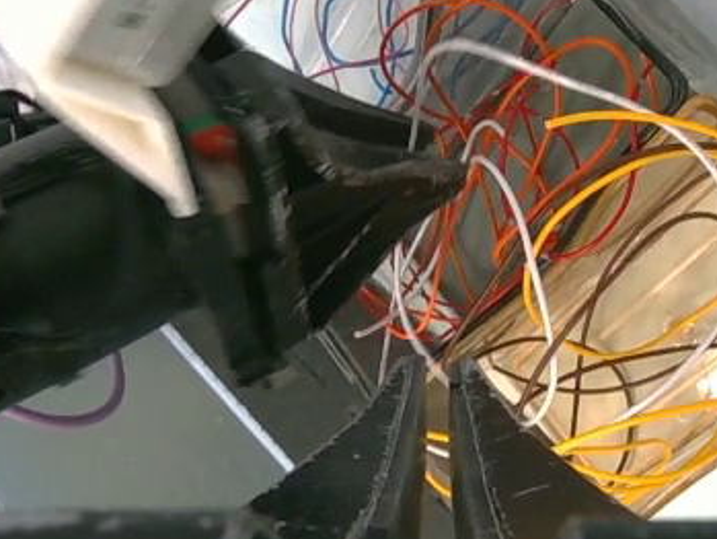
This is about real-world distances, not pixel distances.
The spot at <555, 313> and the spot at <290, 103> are 6 inches apart.
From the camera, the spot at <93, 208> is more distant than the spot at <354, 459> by 4 inches.
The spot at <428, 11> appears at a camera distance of 10 inches.
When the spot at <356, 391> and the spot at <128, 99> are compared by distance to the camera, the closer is the spot at <128, 99>.
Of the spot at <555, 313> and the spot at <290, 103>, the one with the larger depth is the spot at <555, 313>.
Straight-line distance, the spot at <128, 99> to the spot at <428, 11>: 4 inches.
